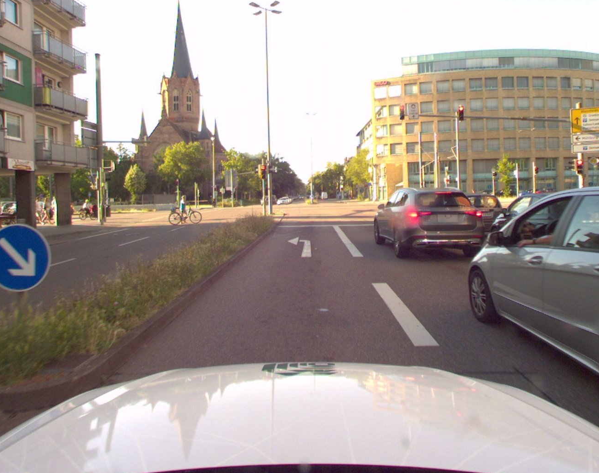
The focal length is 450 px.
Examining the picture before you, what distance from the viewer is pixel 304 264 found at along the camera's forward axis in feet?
31.6

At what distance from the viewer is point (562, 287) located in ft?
11.7

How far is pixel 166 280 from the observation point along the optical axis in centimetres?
671

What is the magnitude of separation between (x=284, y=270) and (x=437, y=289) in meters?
3.08

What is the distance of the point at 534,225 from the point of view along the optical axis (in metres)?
4.71

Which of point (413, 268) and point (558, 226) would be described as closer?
point (558, 226)

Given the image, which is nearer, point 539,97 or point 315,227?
point 315,227

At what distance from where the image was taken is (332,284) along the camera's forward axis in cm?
747

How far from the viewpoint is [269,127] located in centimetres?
2998

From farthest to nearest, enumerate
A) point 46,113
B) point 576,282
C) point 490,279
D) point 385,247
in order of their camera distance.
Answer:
point 46,113 > point 385,247 > point 490,279 > point 576,282

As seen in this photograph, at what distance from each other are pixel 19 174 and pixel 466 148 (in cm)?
7103

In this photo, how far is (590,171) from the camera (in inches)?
3137

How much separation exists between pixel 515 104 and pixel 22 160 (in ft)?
253

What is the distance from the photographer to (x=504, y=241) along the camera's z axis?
474 cm

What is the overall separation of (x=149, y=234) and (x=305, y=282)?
13057mm

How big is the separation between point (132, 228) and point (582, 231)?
23155mm

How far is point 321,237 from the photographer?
615 inches

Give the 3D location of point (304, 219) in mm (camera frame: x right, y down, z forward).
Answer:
(293, -954, 24614)

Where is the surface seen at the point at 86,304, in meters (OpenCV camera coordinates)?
(-2.32, 0.72, 4.91)

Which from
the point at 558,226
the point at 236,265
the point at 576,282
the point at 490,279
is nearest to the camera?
the point at 576,282

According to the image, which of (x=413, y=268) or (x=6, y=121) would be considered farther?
(x=6, y=121)

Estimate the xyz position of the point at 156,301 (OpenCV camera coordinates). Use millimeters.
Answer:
(-1871, 826, 5916)

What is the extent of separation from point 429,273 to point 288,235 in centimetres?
830
